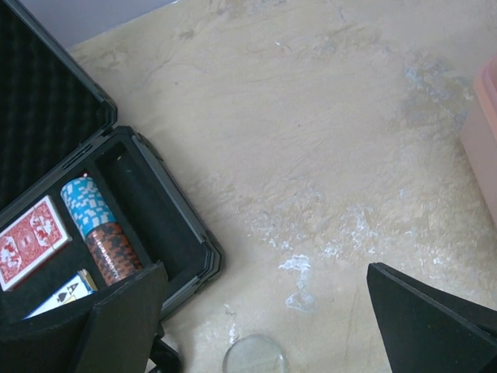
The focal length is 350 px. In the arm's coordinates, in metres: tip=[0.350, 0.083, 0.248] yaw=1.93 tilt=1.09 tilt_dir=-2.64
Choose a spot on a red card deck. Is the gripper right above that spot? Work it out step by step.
Red card deck: pixel (29, 240)
Spot straight below the gripper: (327, 291)
Error right in the image: about -0.318 m
Error up in the image: about 0.056 m
Image right, in the arm's axes = (cos(yaw), sin(yaw)) = (cos(1.93), sin(1.93)) = (-0.352, 0.936)
Image up, in the arm's axes = (-sin(yaw), cos(yaw)) = (-0.936, -0.352)
Move = error right * image right + error up * image up = -0.318 * (-0.352, 0.936) + 0.056 * (-0.936, -0.352) = (0.060, -0.317) m
New position = tip + move = (0.350, 0.083) + (0.060, -0.317) = (0.410, -0.234) m
Distance to move = sqrt(0.060^2 + (-0.317)^2) = 0.323 m
Lined up (within 0.02 m)? 0.323 >= 0.02, so no
